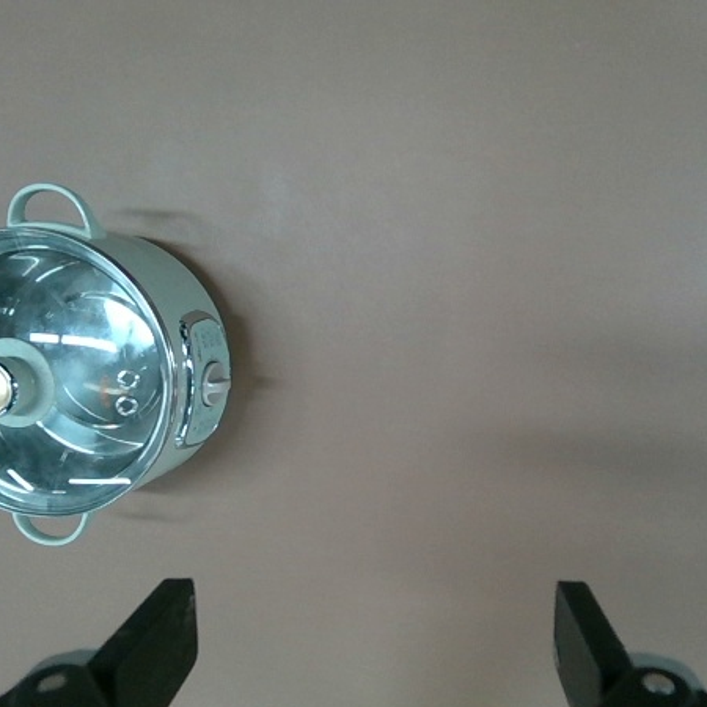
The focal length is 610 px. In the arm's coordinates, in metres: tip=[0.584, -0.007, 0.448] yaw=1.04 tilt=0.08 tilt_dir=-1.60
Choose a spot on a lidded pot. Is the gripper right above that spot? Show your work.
Lidded pot: pixel (54, 388)
Where the gripper would land: (433, 388)
Gap right in the image ≈ -0.294 m
Gap up in the image ≈ 0.026 m
Image right, in the arm's axes = (cos(yaw), sin(yaw)) = (cos(1.04), sin(1.04)) = (0.506, 0.862)
Image up, in the arm's axes = (-sin(yaw), cos(yaw)) = (-0.862, 0.506)
Move = gap right · image right + gap up · image up = -0.294 · (0.506, 0.862) + 0.026 · (-0.862, 0.506) = (-0.171, -0.240) m
New position = tip + move = (0.584, -0.007) + (-0.171, -0.240) = (0.413, -0.247) m
Distance to move = √((-0.171)² + (-0.240)²) = 0.295 m
Lined up (within 0.02 m)? 0.295 ≥ 0.02, so no
